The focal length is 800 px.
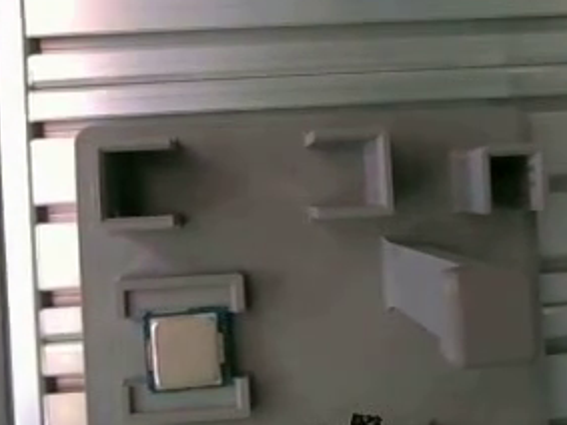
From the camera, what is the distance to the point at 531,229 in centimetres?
38.6

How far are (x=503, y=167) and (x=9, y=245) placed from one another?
0.767 feet

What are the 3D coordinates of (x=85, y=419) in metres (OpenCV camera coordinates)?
(-0.093, 0.097, 0.379)

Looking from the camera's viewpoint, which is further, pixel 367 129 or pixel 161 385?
pixel 161 385

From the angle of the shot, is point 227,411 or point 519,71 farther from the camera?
point 519,71

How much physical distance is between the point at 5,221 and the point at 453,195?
0.698 feet

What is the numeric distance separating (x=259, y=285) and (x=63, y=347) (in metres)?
0.097

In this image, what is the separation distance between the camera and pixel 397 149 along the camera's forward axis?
1.247ft

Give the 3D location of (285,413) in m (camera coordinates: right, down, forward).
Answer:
(0.001, 0.094, 0.379)

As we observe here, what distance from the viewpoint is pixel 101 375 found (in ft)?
1.226

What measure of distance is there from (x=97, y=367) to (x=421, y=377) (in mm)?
152

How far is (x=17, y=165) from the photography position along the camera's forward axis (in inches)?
14.76

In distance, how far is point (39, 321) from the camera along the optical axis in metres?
0.380

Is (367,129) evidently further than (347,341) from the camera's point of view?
No

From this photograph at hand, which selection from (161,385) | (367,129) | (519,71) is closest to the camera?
(367,129)

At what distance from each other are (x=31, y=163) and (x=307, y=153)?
5.15 inches

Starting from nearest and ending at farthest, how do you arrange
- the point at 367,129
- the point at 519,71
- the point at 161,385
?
the point at 367,129 → the point at 161,385 → the point at 519,71

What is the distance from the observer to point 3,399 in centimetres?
38.3

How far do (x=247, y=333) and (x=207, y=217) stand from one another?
5.7 cm

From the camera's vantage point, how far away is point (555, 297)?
393mm

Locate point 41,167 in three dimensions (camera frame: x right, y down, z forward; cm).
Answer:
(-11.4, -2.2, 37.6)

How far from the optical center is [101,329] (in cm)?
37.3

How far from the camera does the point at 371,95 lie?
1.258ft
